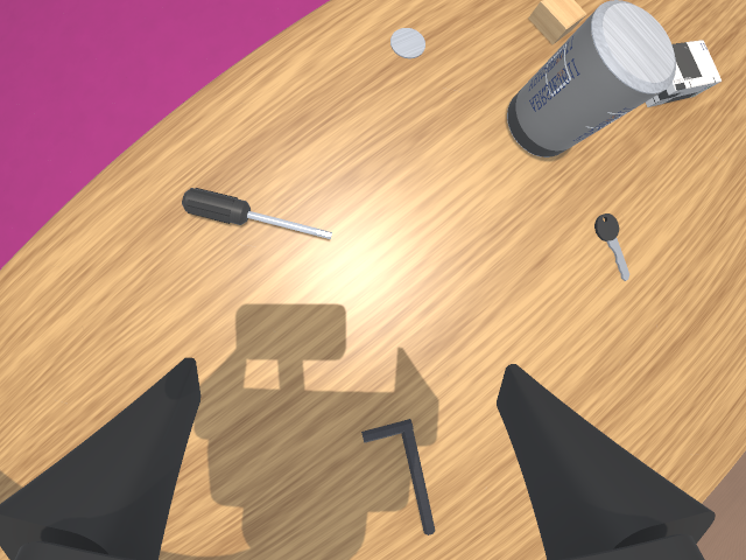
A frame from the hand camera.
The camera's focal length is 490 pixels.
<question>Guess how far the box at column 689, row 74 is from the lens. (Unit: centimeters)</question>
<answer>27.9 centimetres.</answer>
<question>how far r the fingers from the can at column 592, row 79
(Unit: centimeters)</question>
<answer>19.2 centimetres.</answer>
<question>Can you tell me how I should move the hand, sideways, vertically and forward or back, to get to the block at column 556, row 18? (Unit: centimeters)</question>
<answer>15.9 centimetres to the right, then 13.0 centimetres up, then 23.8 centimetres forward.</answer>
